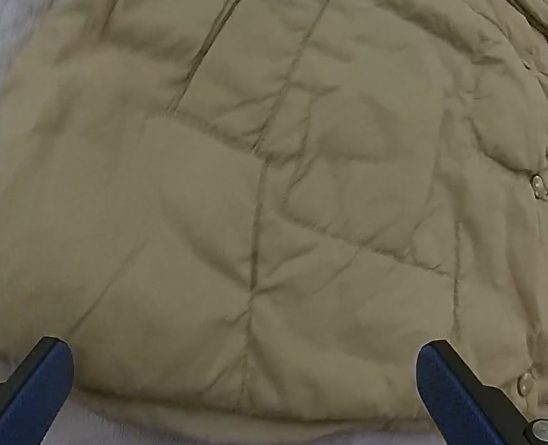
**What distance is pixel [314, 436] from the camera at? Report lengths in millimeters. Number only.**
158

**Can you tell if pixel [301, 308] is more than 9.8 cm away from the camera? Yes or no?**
yes

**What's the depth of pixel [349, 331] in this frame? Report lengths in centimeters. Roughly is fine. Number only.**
16

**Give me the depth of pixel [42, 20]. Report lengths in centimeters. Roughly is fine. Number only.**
16

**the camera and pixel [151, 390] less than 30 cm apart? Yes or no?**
yes

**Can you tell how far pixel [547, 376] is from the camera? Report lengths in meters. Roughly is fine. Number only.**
0.22

